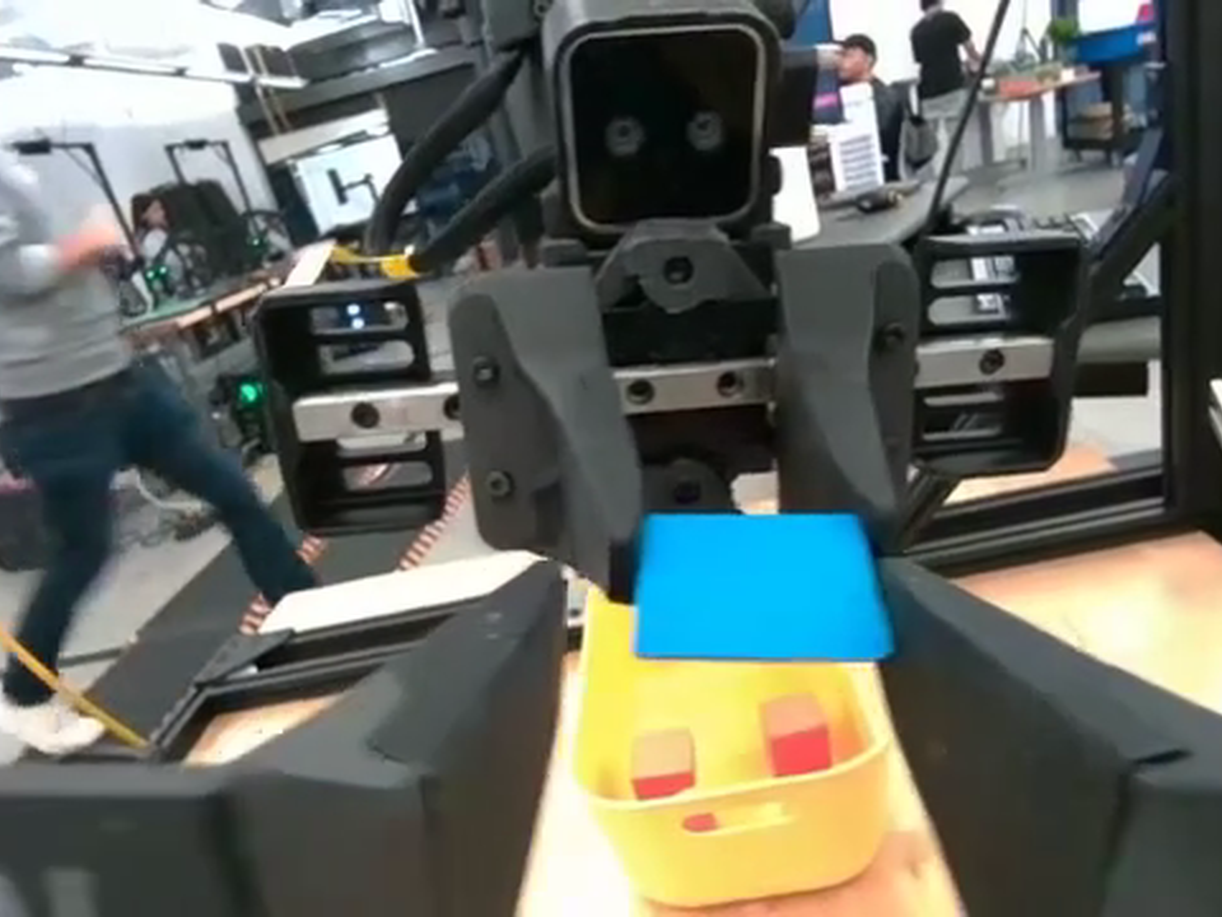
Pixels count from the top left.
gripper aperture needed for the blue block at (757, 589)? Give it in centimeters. 2.9 centimeters
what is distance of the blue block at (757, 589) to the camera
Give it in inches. 3.9 inches
